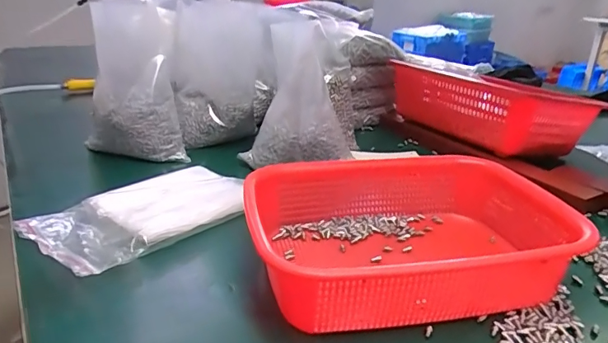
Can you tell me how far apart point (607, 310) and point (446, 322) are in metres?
0.147

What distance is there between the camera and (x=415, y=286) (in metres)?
0.341

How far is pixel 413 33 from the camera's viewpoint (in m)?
2.390

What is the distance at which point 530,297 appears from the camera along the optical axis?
1.249ft

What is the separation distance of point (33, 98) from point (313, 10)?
0.706 metres

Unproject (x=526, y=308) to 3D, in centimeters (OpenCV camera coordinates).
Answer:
(18.6, 11.5, 38.5)

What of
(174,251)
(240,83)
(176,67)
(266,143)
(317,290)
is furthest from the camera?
(240,83)

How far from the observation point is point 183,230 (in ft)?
1.605

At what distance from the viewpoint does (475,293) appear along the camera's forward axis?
35.5 cm

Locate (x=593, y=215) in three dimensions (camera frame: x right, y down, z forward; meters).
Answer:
(0.346, 0.053, 0.549)

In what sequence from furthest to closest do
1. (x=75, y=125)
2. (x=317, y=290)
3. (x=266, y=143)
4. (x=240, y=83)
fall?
(x=75, y=125) → (x=240, y=83) → (x=266, y=143) → (x=317, y=290)

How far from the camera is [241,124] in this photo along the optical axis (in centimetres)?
73.2

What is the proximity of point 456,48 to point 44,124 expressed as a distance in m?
2.134

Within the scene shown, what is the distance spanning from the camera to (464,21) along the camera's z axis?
8.866 ft

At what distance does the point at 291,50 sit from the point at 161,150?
10.29 inches

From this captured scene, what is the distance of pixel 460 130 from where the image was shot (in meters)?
0.695

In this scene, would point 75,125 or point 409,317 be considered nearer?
point 409,317

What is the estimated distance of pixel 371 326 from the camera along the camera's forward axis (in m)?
0.359

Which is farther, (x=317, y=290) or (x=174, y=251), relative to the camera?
(x=174, y=251)

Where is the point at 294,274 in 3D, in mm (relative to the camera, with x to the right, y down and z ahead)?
(-7, 73, 327)

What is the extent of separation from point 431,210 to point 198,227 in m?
0.266

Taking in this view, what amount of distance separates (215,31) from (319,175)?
313mm

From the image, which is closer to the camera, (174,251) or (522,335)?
(522,335)
